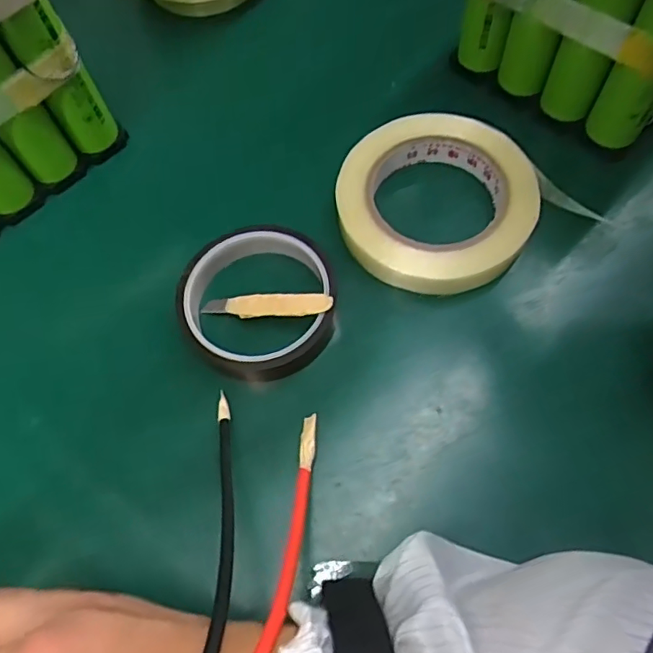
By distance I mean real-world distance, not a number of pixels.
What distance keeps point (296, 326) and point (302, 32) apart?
265 millimetres

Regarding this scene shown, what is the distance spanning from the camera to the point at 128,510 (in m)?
0.295

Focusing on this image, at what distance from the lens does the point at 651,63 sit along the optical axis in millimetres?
308

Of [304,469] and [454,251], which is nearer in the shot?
[304,469]

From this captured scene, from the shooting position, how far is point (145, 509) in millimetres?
294

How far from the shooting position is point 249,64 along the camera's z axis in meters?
0.451

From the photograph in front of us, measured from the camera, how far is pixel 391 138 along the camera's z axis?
348mm

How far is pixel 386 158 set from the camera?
13.71 inches

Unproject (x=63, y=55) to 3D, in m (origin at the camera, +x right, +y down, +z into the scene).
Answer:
(-0.150, -0.155, 0.321)

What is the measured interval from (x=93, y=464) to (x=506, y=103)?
0.353m

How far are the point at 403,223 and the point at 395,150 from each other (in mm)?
47

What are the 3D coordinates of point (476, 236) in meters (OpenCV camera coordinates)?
(0.088, -0.053, 0.330)

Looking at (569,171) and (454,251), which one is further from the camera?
(569,171)

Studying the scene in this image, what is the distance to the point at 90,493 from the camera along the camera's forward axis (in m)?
0.300

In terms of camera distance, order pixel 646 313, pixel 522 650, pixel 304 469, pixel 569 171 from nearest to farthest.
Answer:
pixel 522 650 → pixel 304 469 → pixel 646 313 → pixel 569 171

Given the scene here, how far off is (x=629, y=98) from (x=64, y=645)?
387mm

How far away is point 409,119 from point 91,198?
0.726 feet

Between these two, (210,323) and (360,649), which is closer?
(360,649)

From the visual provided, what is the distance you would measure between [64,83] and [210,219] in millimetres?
118

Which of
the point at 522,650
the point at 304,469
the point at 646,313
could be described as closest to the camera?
the point at 522,650

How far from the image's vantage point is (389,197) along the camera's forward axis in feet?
1.171

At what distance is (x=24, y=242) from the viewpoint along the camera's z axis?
0.370 meters

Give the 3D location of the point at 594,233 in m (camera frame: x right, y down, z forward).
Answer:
(0.163, -0.057, 0.343)
